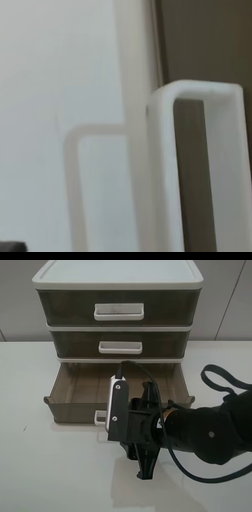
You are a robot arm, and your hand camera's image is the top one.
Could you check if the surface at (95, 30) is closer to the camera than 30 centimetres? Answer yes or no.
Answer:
Yes.
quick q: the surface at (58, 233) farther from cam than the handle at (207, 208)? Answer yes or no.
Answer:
No.
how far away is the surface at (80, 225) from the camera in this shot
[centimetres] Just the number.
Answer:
19.5
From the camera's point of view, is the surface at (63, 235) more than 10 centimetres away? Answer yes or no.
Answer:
Yes.
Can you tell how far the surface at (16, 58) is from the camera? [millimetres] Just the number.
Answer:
198
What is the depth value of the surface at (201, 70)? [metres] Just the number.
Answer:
0.238
